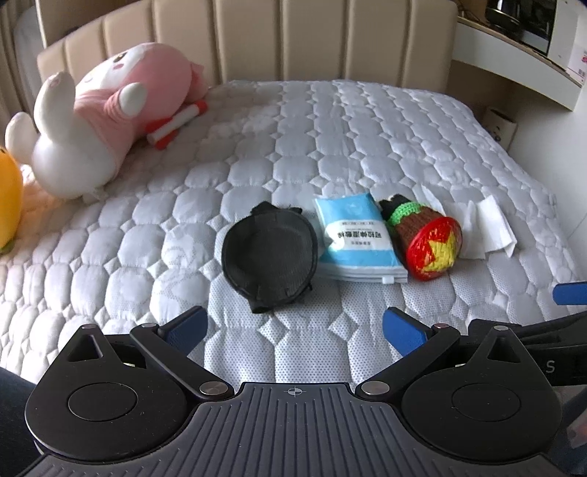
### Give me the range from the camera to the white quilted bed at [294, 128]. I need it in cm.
49.6 centimetres

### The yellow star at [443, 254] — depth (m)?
0.254 metres

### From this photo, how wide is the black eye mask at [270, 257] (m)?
0.109 metres

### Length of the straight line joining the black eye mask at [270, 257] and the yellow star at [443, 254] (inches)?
7.2 inches

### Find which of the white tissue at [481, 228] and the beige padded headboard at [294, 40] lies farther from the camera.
The beige padded headboard

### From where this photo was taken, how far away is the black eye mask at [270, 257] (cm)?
29.3 centimetres

